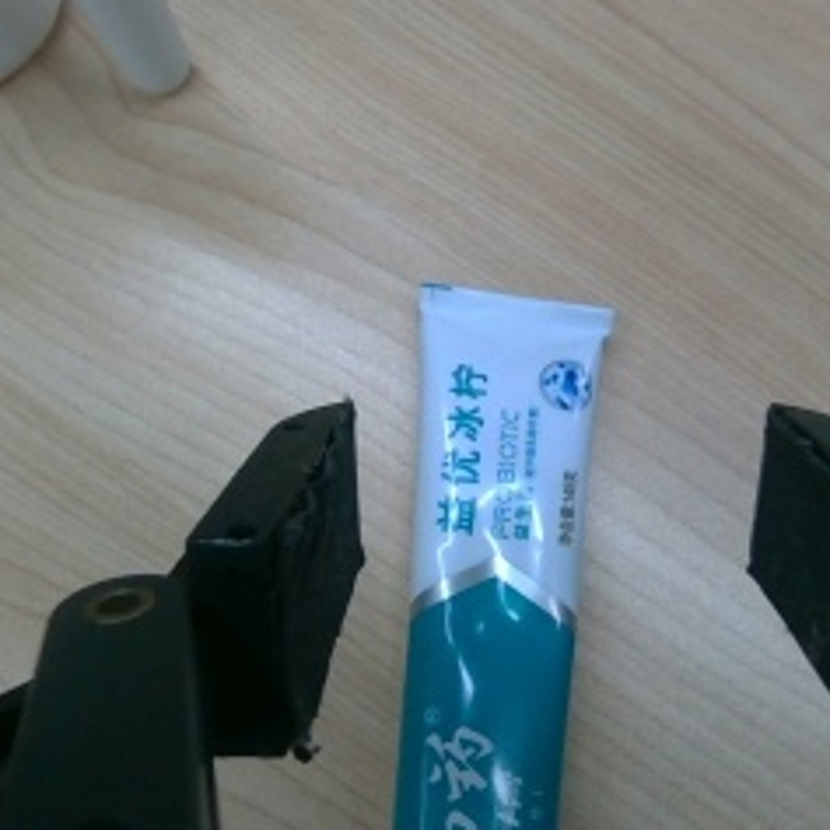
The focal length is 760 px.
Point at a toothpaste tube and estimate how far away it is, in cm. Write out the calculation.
Position in the image: (513, 348)
Opposite edges: (416, 556), (580, 565)
Span in pixels = √((580 − 416)² + (565 − 556)²) = 164 px
Real span ≈ 3.5 cm
Distance = focal length × real span ÷ span in pixels = 760 × 3.5 ÷ 164 = 16.2 cm
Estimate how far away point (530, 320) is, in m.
0.18
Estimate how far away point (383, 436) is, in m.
0.18
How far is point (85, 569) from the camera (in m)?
0.17
